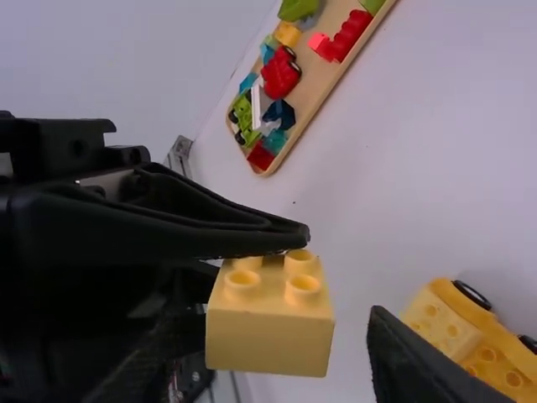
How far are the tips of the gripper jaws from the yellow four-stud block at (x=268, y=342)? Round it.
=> 1 cm, roughly.
